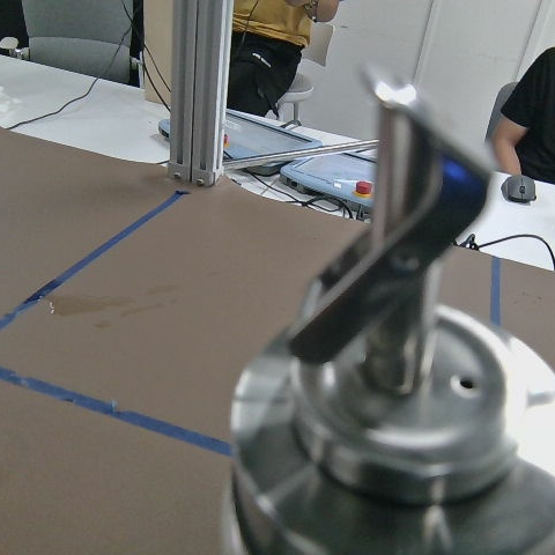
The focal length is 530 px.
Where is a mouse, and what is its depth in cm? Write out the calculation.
Position in the image: (519, 187)
Edge pixels: (501, 189), (534, 189)
Apparent size = 534 - 501 = 33 px
Real size ≈ 6.8 cm
Distance = focal length * real size / apparent size = 530 * 6.8 / 33 = 109.2 cm
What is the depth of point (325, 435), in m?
0.121
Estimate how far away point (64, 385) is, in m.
0.381
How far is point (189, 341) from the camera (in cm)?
44.3
